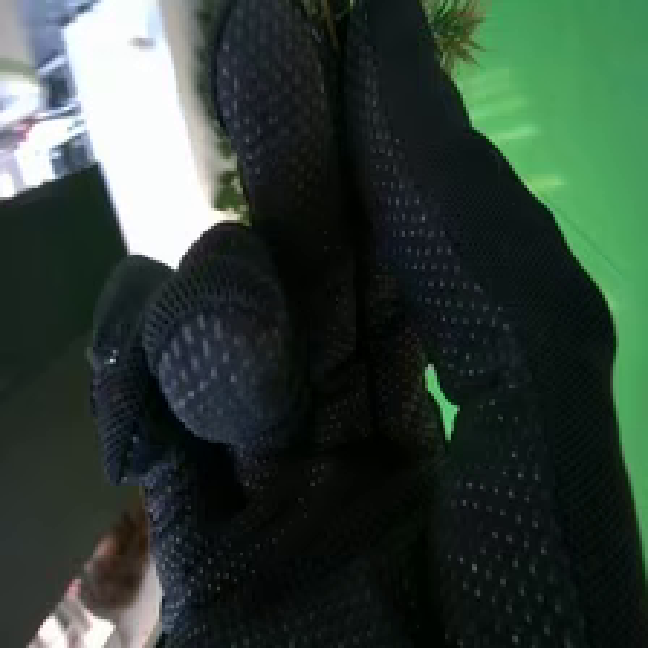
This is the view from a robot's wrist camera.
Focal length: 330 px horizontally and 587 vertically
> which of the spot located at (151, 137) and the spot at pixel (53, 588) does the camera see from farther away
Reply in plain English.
Comparing the spot at pixel (53, 588) and the spot located at (151, 137), the more distant object is the spot located at (151, 137).
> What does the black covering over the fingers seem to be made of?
Fabric with small pale dots
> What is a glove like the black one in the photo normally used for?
It is normally worn to cover and protect a hand and often to improve its grip.
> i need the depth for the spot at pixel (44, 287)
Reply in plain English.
The photo places the spot at pixel (44, 287) at a depth of 522 mm.
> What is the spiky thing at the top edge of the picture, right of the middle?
Part of a plant, real or artificial
